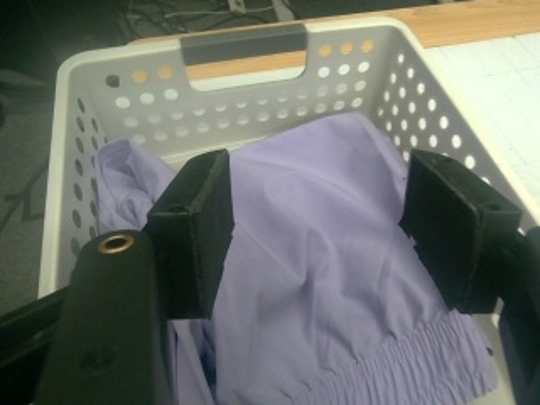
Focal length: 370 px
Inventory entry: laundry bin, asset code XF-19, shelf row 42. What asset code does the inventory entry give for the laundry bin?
XF-19
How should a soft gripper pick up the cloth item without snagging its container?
Pinch a raised fold of the cloth and lift it straight up, clear of the sides.
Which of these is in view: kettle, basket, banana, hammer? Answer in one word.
Basket
For pixel (233, 113) and the basket near (70, 169), which is farther from the camera?
Pixel (233, 113).
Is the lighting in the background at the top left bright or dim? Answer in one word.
Dim
